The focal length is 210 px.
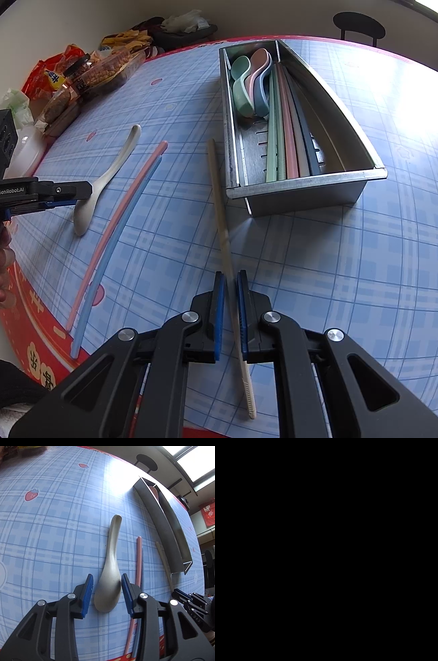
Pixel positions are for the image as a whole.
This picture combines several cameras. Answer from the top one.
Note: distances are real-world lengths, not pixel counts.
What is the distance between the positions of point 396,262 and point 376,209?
42 millimetres

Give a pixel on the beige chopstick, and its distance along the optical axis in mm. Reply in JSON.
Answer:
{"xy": [220, 209], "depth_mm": 157}

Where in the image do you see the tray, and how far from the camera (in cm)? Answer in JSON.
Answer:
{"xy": [298, 199], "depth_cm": 12.4}

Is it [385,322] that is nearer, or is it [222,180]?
[385,322]

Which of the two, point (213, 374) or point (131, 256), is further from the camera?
point (131, 256)

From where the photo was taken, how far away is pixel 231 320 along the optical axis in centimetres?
12.1

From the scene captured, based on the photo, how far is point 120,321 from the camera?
139 mm

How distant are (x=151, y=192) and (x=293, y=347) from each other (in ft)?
0.56

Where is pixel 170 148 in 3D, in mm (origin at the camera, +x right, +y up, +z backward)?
(-53, 76, -210)

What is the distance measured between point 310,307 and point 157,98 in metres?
0.34

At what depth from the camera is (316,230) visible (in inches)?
5.10

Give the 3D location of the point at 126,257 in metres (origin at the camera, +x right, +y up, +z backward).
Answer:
(-0.080, -0.032, -0.164)

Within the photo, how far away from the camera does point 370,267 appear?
4.21 inches

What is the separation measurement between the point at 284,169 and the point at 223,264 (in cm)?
8.6

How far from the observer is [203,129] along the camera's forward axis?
209 mm

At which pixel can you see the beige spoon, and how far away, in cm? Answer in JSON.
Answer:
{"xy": [103, 182], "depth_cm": 20.8}

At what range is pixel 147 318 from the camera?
13.5 cm

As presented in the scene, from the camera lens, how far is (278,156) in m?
0.16

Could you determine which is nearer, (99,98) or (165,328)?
(165,328)

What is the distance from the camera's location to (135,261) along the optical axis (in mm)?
159
